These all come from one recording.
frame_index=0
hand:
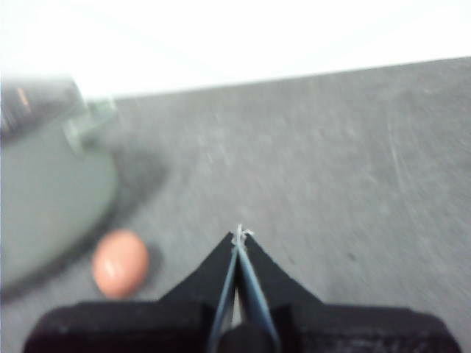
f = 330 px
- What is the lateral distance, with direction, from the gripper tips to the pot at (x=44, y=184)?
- 16.8cm left
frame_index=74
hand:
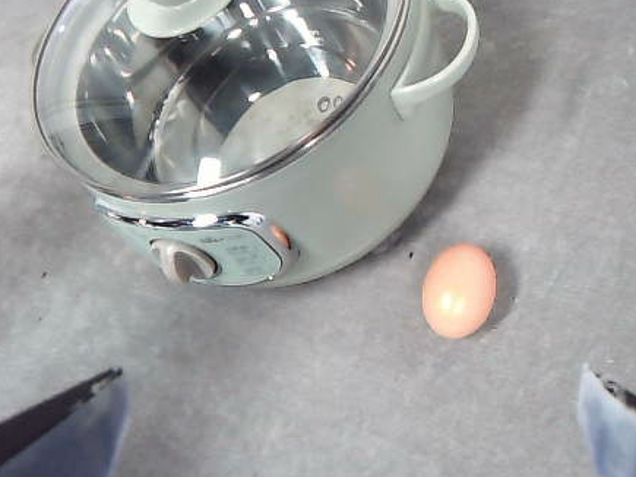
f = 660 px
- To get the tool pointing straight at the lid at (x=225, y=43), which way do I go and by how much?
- 10.0cm left and 4.6cm up
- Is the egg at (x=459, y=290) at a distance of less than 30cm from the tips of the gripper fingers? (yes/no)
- Yes
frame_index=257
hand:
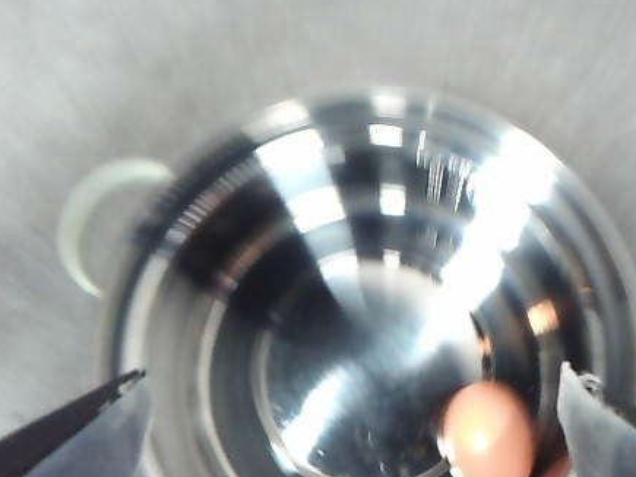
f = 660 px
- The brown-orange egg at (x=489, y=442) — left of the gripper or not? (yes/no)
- No
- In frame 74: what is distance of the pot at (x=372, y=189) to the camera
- About 37.5cm
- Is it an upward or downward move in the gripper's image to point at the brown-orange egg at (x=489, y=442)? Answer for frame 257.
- Down
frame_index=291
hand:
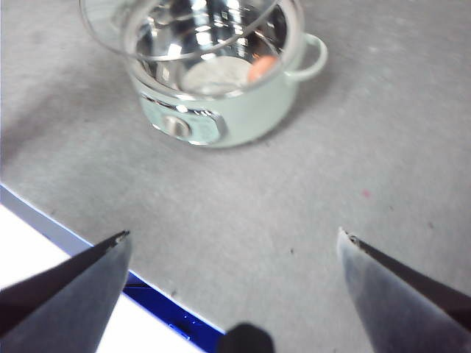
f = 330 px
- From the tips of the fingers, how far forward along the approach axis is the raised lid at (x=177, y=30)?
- About 42.5cm
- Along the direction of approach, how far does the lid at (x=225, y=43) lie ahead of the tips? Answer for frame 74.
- About 37.8cm
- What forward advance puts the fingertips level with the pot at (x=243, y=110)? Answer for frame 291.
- About 29.5cm
